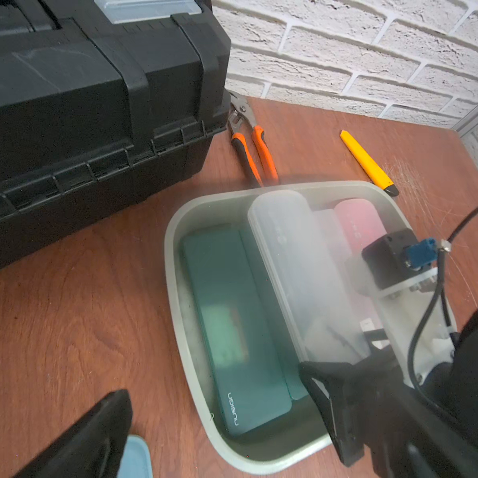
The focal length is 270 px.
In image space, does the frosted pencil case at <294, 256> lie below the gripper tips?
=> no
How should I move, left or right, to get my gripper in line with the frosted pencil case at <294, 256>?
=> right
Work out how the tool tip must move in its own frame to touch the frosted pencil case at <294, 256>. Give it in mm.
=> right: 40 mm, down: 52 mm, forward: 190 mm
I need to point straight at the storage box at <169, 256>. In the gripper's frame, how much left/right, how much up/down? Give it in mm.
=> left: 86 mm, down: 39 mm
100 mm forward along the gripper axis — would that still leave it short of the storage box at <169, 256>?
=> yes
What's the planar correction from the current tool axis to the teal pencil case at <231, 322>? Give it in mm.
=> left: 28 mm, down: 114 mm
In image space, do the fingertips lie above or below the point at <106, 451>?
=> above
